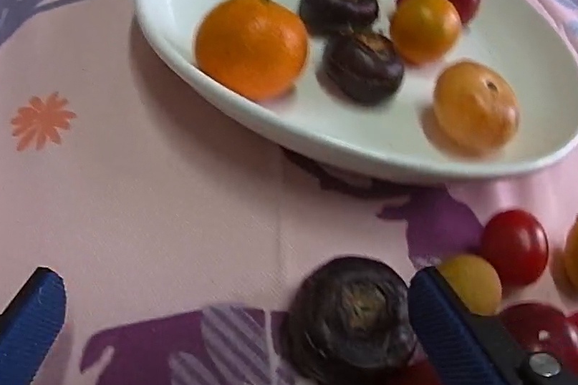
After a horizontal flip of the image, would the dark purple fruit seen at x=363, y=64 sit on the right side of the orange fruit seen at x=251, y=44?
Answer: no
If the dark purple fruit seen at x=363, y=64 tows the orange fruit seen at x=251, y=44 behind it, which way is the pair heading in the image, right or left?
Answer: right
